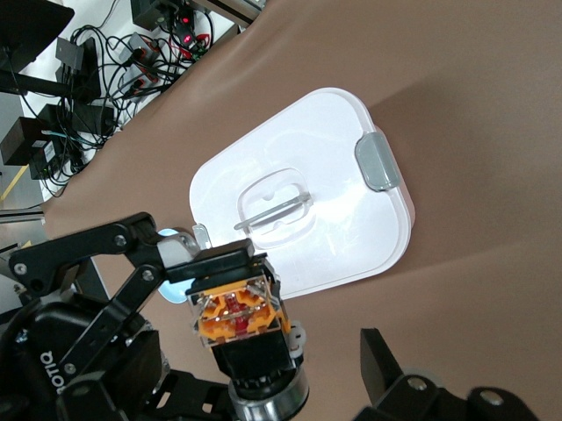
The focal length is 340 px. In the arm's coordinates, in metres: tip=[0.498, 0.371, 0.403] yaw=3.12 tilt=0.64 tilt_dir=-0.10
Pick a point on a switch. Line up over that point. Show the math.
Switch: pixel (239, 308)
Going straight down, the gripper lands at: (278, 325)
Offset right in the image ≈ -0.017 m
Offset up in the image ≈ 0.010 m
Image right, in the arm's axes = (cos(yaw), sin(yaw)) = (cos(3.12), sin(3.12)) = (-1.000, 0.022)
Image up, in the arm's axes = (-sin(yaw), cos(yaw)) = (-0.022, -1.000)
Move = offset right × image right + offset up × image up = -0.017 × (-1.000, 0.022) + 0.010 × (-0.022, -1.000) = (0.017, -0.010) m
New position = tip + move = (0.498, 0.371) + (0.017, -0.010) = (0.515, 0.361) m
Distance to move = √(0.017² + (-0.010)²) = 0.01972 m
Already lined up (within 0.02 m)? 0.01972 < 0.02, so yes
